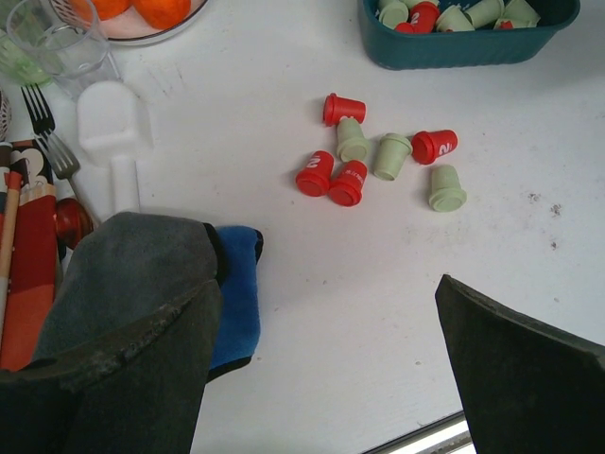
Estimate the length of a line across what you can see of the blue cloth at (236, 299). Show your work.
Real span ≈ 13.2 cm
Opposite edges: (234, 369), (240, 226)
Span in pixels = √((240 − 234)² + (369 − 226)²) = 143 px
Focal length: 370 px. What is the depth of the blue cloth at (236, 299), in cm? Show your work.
Distance from the camera = focal length × real span ÷ span in pixels = 370 × 13.2 ÷ 143 = 34.2 cm
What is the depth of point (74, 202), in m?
0.38
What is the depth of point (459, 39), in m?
0.40
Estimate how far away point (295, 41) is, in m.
0.47
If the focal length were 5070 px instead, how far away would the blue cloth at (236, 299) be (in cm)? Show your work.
Distance from the camera = focal length × real span ÷ span in pixels = 5070 × 13.2 ÷ 143 = 468.0 cm
